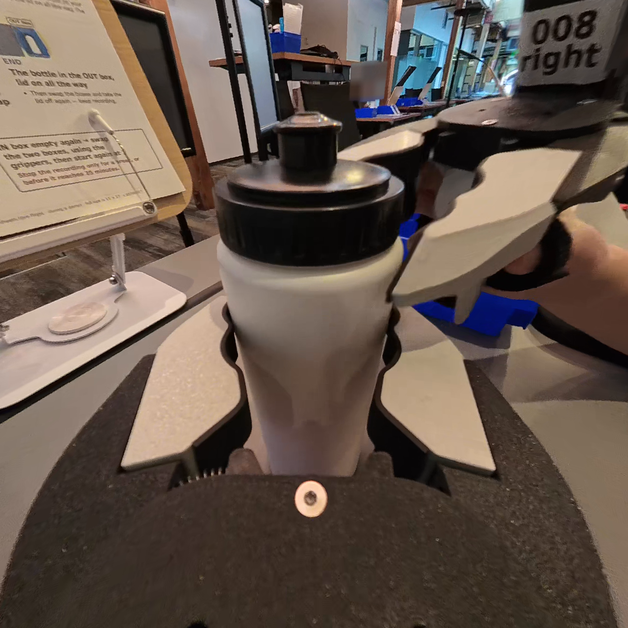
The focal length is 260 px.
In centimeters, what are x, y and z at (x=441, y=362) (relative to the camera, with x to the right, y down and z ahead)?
(4.2, 1.6, 8.7)

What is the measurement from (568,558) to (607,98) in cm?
18.8

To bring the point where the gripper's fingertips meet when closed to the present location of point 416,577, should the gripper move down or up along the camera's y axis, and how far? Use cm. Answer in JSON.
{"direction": "down", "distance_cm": 4.8}

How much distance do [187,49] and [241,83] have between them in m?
0.83

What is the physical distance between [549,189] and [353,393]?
0.10m

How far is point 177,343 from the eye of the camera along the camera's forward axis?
9.3cm

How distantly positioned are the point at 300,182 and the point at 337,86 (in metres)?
1.57

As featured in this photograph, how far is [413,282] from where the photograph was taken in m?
0.08

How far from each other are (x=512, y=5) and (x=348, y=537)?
8.12m

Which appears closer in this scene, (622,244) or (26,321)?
(26,321)

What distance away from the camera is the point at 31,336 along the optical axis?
0.32m

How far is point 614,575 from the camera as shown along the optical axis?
0.16 m

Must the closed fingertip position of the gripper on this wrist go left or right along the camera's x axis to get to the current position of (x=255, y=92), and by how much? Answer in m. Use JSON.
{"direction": "left", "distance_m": 0.161}

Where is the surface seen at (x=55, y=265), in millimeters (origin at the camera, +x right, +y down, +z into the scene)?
(-1987, -373, 2025)

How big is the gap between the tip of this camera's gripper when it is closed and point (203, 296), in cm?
29.9

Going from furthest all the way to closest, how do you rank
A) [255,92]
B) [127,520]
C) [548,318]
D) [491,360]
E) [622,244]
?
[255,92], [622,244], [548,318], [491,360], [127,520]

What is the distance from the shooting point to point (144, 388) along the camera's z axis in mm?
75

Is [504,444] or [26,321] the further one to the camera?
[26,321]

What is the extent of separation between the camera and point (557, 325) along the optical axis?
31.0cm

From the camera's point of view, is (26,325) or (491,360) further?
(26,325)

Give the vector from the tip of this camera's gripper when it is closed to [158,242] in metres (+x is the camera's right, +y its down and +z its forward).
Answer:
(-1.350, -0.609, 2.140)

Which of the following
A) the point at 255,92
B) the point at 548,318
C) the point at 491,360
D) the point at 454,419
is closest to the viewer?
the point at 454,419

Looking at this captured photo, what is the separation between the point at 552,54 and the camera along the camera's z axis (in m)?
0.12

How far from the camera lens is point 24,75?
219mm

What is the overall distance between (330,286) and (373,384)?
2.77 inches

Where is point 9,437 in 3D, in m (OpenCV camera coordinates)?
(-0.267, 0.108, 0.231)

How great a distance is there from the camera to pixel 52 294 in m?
1.71
